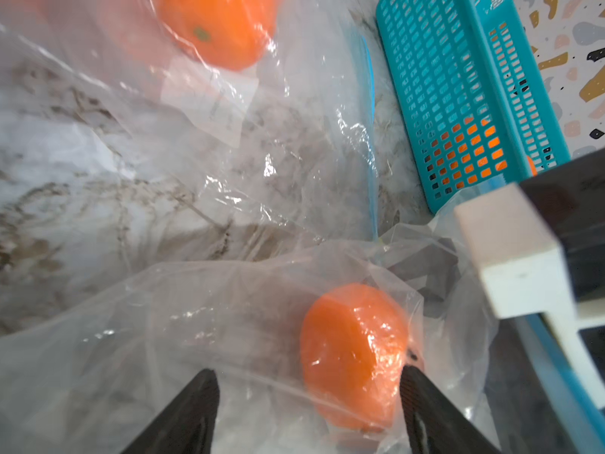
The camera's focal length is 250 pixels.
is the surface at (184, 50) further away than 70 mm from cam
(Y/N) Y
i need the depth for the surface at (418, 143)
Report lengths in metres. around 0.297 m
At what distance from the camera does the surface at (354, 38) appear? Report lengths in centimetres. around 29.9 cm
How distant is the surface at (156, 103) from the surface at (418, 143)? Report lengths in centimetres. around 26.4 cm
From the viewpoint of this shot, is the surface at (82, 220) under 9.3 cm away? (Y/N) N
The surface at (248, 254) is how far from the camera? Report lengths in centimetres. around 16.1 cm
